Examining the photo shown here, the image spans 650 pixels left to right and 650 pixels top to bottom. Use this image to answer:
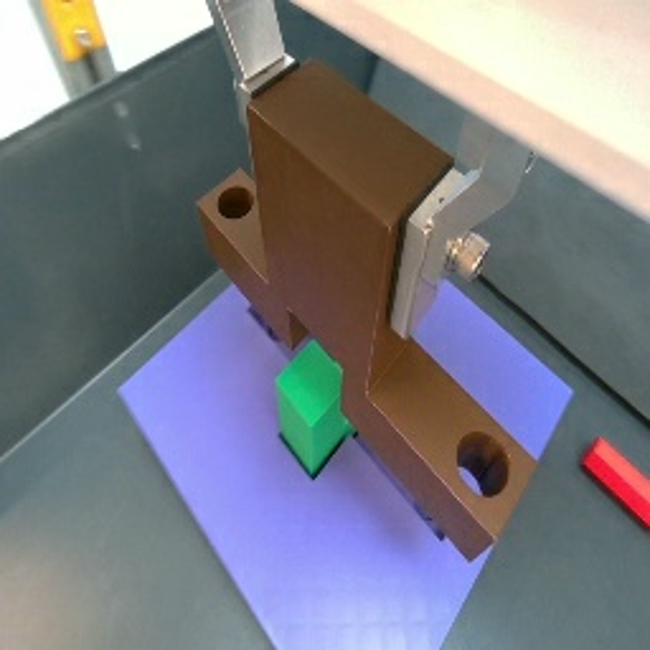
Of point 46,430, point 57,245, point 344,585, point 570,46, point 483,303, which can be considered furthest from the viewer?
point 483,303

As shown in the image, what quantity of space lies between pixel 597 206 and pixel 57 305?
17.47 inches

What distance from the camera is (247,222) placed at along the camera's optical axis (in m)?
0.20

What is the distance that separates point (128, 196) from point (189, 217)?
2.16 inches

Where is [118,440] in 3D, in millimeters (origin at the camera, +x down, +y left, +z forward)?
(70, 160, 315)

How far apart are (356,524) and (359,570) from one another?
0.02 metres

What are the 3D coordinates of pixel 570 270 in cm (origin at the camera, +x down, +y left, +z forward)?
(-3.6, -22.3, 34.7)

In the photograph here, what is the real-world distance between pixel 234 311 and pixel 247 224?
0.11m

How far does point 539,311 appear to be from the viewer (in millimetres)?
362

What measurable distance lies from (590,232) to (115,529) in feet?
1.38

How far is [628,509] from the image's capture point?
0.982 feet

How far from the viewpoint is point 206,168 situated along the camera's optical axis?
1.160 feet

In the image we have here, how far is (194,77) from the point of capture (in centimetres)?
32.0

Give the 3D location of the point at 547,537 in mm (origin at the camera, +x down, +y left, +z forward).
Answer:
(118, -169, 290)

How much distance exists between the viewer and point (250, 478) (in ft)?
0.82

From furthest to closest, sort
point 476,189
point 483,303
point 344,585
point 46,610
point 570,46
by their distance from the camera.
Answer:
point 483,303 > point 46,610 > point 344,585 > point 476,189 > point 570,46

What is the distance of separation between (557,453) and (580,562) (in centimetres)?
6.2

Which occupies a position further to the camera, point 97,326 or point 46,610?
point 97,326

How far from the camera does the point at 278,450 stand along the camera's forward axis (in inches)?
10.16

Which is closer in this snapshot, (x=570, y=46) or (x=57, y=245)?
(x=570, y=46)

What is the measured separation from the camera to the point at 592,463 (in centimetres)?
30.1

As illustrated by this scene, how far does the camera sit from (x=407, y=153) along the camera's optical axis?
0.11 meters

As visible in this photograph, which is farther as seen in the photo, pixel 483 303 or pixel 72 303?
pixel 483 303
